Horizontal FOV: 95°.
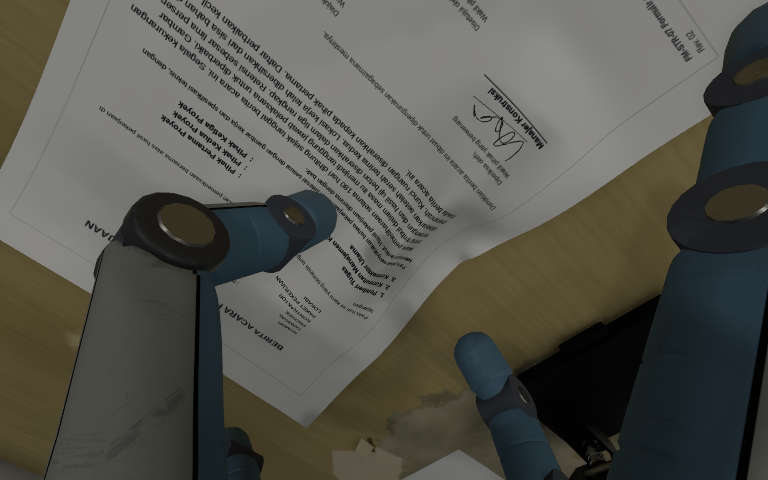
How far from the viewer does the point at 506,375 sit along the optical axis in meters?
0.14

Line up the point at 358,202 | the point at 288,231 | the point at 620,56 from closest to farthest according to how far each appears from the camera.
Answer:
the point at 288,231
the point at 620,56
the point at 358,202

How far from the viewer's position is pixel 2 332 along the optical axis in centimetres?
22.9

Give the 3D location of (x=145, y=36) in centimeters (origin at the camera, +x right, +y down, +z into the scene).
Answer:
(-9.7, -8.3, 14.5)

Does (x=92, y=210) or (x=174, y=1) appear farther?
(x=92, y=210)

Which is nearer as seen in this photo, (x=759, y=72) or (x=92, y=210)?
(x=759, y=72)

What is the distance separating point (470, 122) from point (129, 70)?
0.15m

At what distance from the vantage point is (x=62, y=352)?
23.6 centimetres

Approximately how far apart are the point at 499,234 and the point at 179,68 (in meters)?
0.16

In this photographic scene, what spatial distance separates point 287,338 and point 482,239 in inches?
4.94

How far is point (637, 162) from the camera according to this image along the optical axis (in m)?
0.16

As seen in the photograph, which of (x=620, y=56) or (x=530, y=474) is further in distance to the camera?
(x=620, y=56)

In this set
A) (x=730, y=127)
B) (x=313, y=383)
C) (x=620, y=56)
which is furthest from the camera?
(x=313, y=383)

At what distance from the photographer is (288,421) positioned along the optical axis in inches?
10.23

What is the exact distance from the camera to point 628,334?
193mm

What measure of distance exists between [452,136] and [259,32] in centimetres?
8.9

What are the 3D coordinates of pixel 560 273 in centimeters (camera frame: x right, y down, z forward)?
(9.4, 1.8, 19.0)

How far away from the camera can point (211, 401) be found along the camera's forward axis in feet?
0.16

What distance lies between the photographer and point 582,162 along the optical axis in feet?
0.48

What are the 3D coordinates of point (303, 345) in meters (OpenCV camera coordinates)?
(-0.048, 0.063, 0.211)

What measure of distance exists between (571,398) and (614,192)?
13.1 centimetres

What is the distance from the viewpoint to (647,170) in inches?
6.37

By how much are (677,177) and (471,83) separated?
10.6 cm
